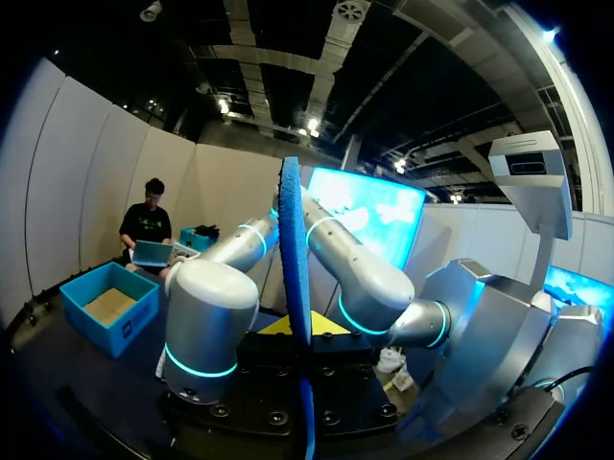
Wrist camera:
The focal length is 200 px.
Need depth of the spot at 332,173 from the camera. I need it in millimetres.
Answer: I'd say 1763 mm.
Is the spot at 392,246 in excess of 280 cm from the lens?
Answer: no
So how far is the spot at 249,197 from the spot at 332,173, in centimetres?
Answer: About 109.8 cm, straight-line.
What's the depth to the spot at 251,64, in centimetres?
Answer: Somewhere near 308.0 cm.
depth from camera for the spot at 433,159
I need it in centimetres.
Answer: Around 473.4 cm.
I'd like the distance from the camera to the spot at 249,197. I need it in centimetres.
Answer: Roughly 236.4 cm.
